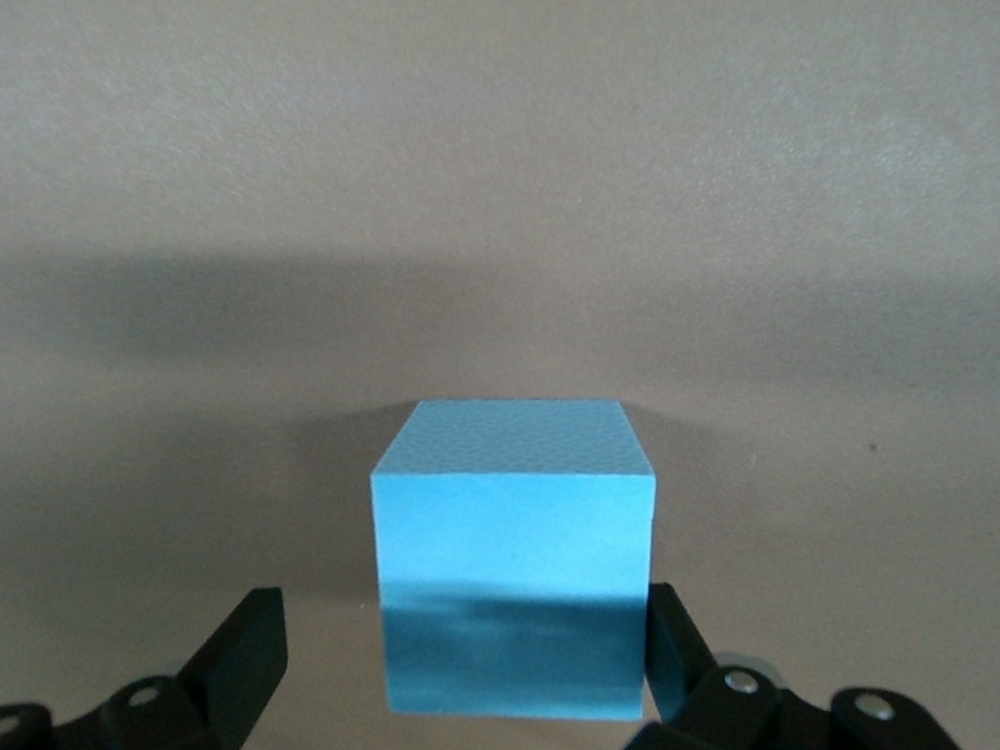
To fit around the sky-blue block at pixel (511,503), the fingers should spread 2.3 inches.
